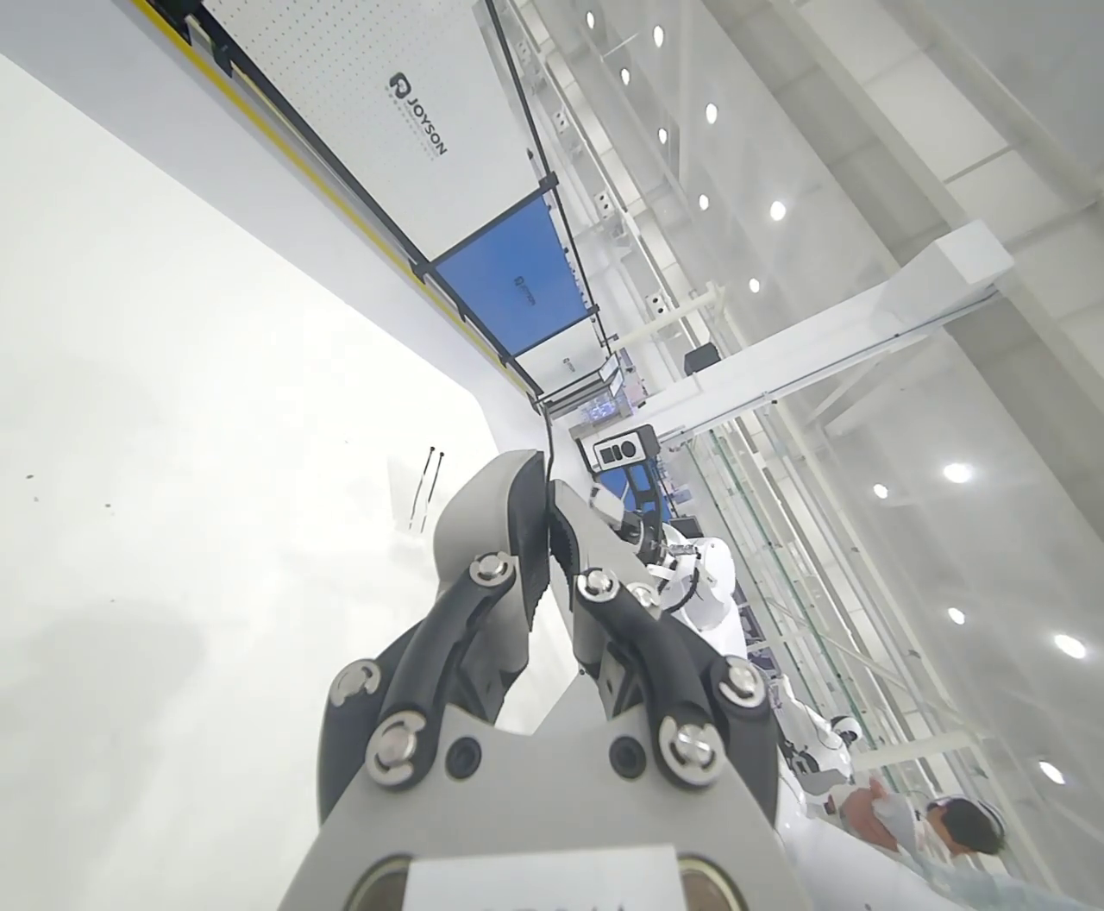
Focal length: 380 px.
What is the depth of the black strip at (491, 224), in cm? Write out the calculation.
True span ≈ 89.1 cm
Opposite edges: (434, 267), (556, 177)
Span in the image = √((556 − 434)² + (267 − 177)²) = 152 px
Distance from the camera = focal length × true span ÷ span in the image = 380 × 89.1 ÷ 152 = 222.8 cm
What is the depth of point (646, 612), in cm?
8.1
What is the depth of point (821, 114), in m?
3.29
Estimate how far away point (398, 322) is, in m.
1.97
